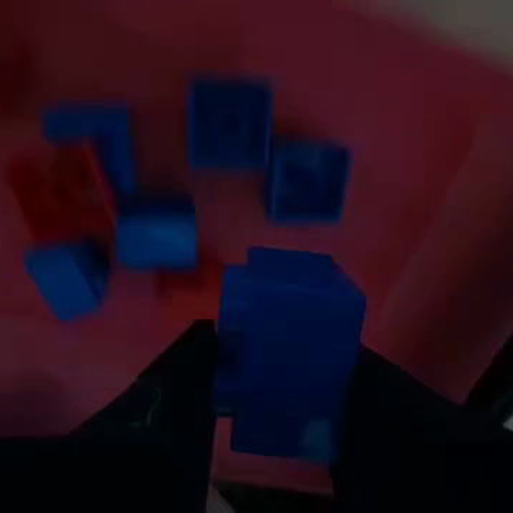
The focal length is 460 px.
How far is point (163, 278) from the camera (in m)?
0.21
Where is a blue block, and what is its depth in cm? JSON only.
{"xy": [287, 349], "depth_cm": 7.7}
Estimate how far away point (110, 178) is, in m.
0.18
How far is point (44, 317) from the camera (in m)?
0.23
